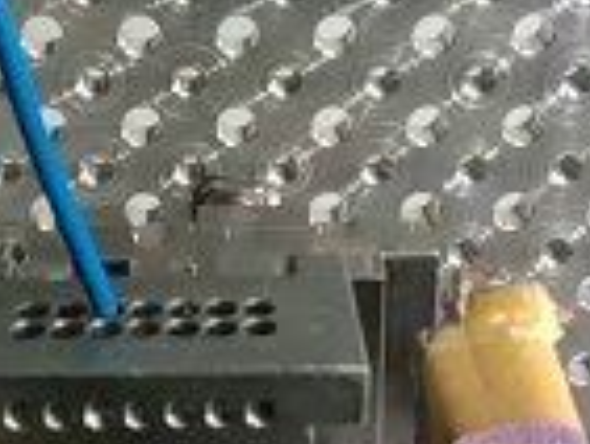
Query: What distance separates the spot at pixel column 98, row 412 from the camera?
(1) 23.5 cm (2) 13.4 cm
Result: 2
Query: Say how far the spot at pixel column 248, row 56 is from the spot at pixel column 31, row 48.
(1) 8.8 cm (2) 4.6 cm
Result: 2
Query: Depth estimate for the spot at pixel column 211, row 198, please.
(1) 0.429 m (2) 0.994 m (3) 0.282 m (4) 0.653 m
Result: 3
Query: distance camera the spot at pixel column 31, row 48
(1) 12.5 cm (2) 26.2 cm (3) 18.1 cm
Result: 2
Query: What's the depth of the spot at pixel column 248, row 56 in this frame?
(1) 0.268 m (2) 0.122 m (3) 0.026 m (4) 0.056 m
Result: 1
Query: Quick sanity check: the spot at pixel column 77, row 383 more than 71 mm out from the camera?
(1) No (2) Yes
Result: 2
